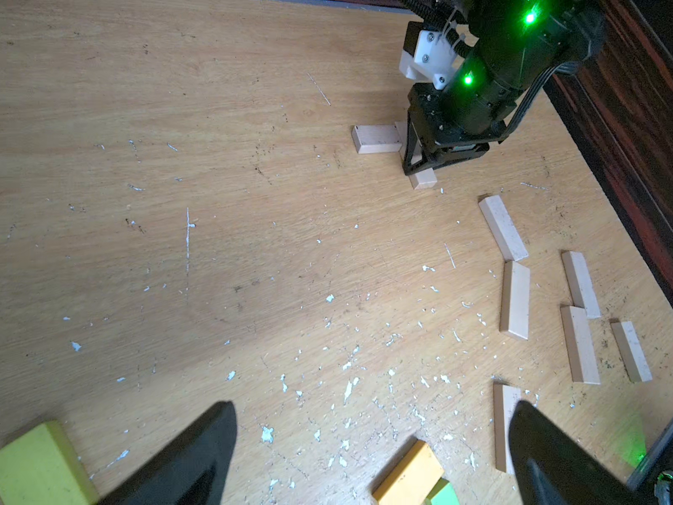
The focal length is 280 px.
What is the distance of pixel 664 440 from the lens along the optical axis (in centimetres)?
32.7

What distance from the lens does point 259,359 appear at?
0.817 ft

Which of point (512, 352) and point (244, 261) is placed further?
point (512, 352)

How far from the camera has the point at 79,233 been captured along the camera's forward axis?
24.9 centimetres

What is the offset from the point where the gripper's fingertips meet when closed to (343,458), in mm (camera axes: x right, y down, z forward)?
(-3, 112, 145)

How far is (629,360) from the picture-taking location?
348 mm

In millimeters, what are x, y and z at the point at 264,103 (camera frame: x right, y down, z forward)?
(-80, -161, 339)

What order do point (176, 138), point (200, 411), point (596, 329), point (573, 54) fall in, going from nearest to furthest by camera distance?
point (573, 54)
point (200, 411)
point (176, 138)
point (596, 329)

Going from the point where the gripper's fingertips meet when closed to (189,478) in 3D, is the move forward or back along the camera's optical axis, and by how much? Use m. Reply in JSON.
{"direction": "back", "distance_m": 0.018}

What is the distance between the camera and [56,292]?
0.763 feet

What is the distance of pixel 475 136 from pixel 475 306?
0.586 feet

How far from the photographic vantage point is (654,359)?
37.2 cm

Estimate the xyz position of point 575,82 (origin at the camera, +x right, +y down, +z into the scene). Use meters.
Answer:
(0.470, -0.314, 0.512)

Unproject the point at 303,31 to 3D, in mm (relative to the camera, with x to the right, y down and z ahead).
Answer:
(-43, -282, 397)

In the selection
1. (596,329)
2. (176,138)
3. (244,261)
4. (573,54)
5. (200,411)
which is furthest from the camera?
(596,329)

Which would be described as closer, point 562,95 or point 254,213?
point 254,213

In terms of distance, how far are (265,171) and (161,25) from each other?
0.196 m

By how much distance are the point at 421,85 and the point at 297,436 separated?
318 mm

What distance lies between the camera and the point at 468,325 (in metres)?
0.309

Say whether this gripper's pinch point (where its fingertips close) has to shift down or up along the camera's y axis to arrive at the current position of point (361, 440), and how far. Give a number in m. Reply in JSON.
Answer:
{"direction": "down", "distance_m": 0.103}

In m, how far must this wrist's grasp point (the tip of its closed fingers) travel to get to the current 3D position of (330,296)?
0.189

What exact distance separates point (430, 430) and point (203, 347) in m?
0.218

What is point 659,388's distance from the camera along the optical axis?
35.6 centimetres

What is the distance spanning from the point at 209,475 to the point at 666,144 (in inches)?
28.29

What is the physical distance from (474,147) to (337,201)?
15.0 cm

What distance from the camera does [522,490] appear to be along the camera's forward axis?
0.079 metres

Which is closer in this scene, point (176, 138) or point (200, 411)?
point (200, 411)
